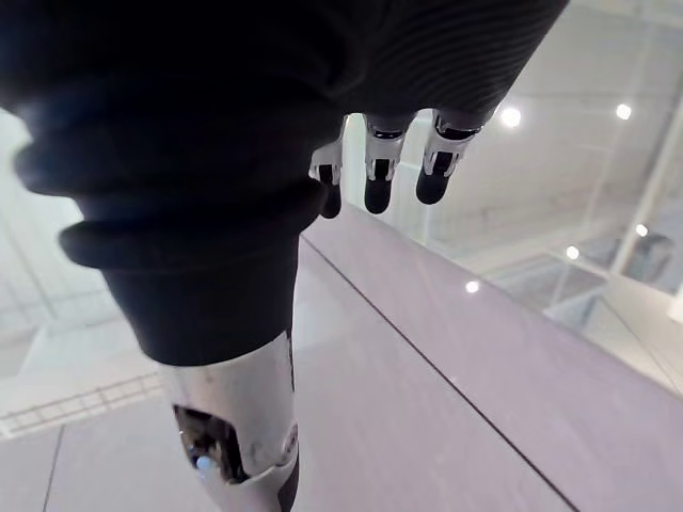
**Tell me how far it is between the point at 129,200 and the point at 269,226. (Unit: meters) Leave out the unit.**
0.020

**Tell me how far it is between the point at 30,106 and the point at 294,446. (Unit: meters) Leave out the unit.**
0.090

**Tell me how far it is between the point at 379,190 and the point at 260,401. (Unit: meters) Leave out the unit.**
0.127

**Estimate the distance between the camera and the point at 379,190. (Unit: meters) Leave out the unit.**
0.170

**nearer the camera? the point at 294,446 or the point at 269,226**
point at 269,226

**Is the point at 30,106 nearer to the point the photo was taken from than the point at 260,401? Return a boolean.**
true

